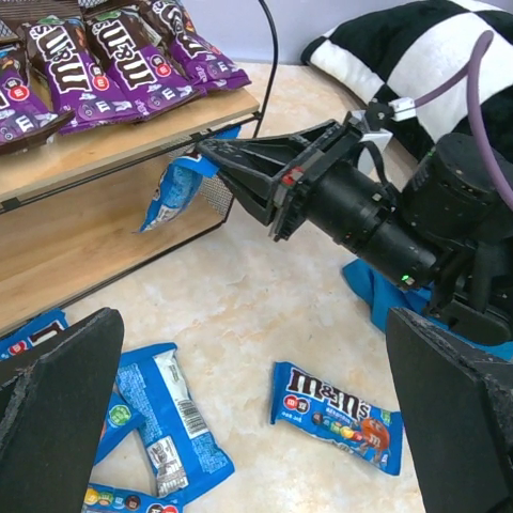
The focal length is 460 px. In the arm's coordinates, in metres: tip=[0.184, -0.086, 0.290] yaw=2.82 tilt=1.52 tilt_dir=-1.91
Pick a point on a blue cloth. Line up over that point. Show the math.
Blue cloth: at (376, 291)
Where the gripper would land: (162, 480)
Offset right in the picture ≈ 0.214 m
Offset up in the picture ≈ 0.205 m
Picture right, in the arm's axes = (cos(yaw), sin(yaw)) = (cos(2.82), sin(2.82)) = (-0.949, 0.316)
Picture up, in the arm's axes = (-sin(yaw), cos(yaw)) = (-0.316, -0.949)
Move = offset right × picture right + offset up × picture up = 0.214 × (-0.949, 0.316) + 0.205 × (-0.316, -0.949) = (-0.268, -0.127) m
Target = tip + move = (0.184, -0.086) + (-0.268, -0.127) = (-0.084, -0.213) m
Distance to move = √((-0.268)² + (-0.127)²) = 0.297 m
Lined up already (within 0.02 m)? 0.297 ≥ 0.02, so no
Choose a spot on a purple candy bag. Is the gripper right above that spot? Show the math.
Purple candy bag: at (143, 72)
Where the gripper would land: (162, 480)
Offset right in the picture ≈ -0.064 m
Offset up in the picture ≈ 0.251 m
Picture right, in the arm's axes = (cos(yaw), sin(yaw)) = (cos(2.82), sin(2.82)) = (-0.949, 0.316)
Picture up, in the arm's axes = (-sin(yaw), cos(yaw)) = (-0.316, -0.949)
Move = offset right × picture right + offset up × picture up = -0.064 × (-0.949, 0.316) + 0.251 × (-0.316, -0.949) = (-0.019, -0.258) m
Target = tip + move = (0.184, -0.086) + (-0.019, -0.258) = (0.165, -0.344) m
Distance to move = √((-0.019)² + (-0.258)²) = 0.259 m
Lined up (within 0.02 m)? 0.259 ≥ 0.02, so no
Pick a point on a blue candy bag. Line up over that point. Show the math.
Blue candy bag: at (338, 419)
Where the gripper would land: (162, 480)
Offset right in the picture ≈ 0.150 m
Offset up in the picture ≈ 0.057 m
Picture right, in the arm's axes = (cos(yaw), sin(yaw)) = (cos(2.82), sin(2.82)) = (-0.949, 0.316)
Picture up, in the arm's axes = (-sin(yaw), cos(yaw)) = (-0.316, -0.949)
Move = offset right × picture right + offset up × picture up = 0.150 × (-0.949, 0.316) + 0.057 × (-0.316, -0.949) = (-0.160, -0.007) m
Target = tip + move = (0.184, -0.086) + (-0.160, -0.007) = (0.024, -0.093) m
Distance to move = √((-0.160)² + (-0.007)²) = 0.160 m
Lined up already (within 0.02 m)? 0.160 ≥ 0.02, so no
